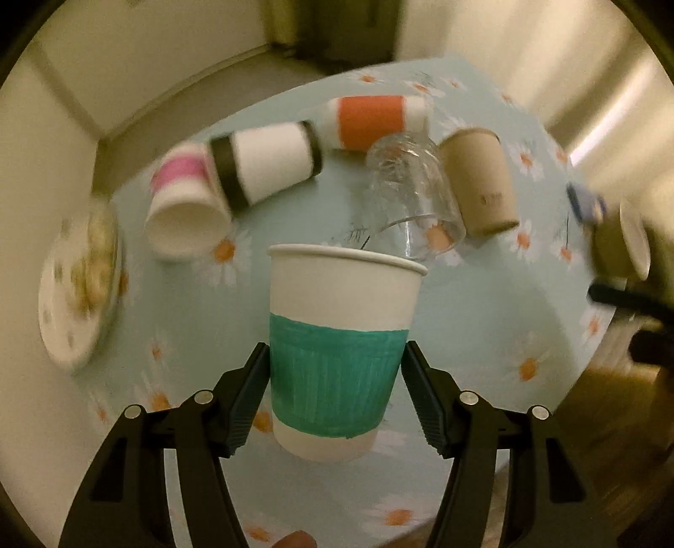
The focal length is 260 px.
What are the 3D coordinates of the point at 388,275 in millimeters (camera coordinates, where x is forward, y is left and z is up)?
(92, -18, 2)

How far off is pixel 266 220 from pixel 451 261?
16.9 centimetres

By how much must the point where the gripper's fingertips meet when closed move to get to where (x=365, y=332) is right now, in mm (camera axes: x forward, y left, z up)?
(-39, -10, 17)

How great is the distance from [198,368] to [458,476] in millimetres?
209

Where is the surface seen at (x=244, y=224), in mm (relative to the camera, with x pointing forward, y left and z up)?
(222, 85, 52)

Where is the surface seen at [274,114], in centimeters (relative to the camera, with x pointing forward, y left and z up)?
(25.9, 7.7, 20.1)

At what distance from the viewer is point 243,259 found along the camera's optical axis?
0.214 m

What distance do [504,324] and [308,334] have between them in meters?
0.197

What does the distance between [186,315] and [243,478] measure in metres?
0.153

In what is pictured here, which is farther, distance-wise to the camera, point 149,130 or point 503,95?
point 149,130

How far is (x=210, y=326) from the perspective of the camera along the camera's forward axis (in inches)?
7.85

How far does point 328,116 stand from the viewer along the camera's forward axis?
7.71 inches

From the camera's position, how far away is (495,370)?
0.191 m

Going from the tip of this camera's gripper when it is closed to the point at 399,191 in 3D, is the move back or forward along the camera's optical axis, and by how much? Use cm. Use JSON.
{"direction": "forward", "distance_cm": 3.7}

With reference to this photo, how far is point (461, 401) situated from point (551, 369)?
0.717 ft

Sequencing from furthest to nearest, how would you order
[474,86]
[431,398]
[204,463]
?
[474,86] > [431,398] > [204,463]

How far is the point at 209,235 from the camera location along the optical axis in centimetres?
18.5

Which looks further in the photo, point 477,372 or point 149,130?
point 149,130

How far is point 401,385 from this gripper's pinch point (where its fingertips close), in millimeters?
91

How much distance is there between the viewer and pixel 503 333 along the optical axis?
19.9 centimetres

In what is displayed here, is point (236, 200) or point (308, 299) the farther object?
point (236, 200)

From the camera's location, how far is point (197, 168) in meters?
0.176

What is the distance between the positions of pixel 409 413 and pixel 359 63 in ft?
3.982

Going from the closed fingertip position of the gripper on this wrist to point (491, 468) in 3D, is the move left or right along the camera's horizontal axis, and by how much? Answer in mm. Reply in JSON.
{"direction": "right", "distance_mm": 38}

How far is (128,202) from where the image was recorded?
0.231 meters

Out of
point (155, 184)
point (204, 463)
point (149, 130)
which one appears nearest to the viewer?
point (204, 463)

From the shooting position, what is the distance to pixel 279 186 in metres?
0.187
